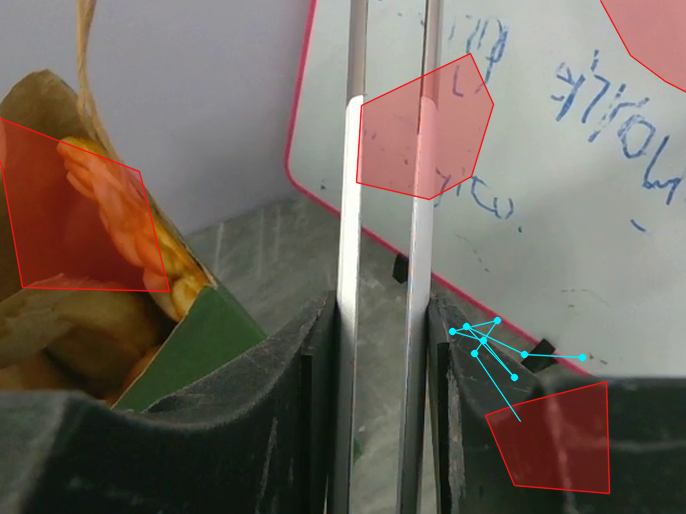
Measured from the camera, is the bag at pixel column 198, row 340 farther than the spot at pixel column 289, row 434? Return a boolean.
True

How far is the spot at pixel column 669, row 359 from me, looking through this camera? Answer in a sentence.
Its depth is about 38.0 centimetres.

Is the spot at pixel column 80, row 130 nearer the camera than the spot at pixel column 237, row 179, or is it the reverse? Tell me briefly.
Looks like the spot at pixel column 80, row 130.

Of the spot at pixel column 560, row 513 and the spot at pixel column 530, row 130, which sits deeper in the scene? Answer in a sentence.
The spot at pixel column 530, row 130 is the farther one.

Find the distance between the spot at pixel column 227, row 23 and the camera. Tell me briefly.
45.2 centimetres from the camera.

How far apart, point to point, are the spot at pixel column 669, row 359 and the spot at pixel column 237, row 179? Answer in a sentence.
It comes to 43.4 centimetres.

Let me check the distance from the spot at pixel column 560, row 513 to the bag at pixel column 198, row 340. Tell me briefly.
Roughly 19.8 centimetres.

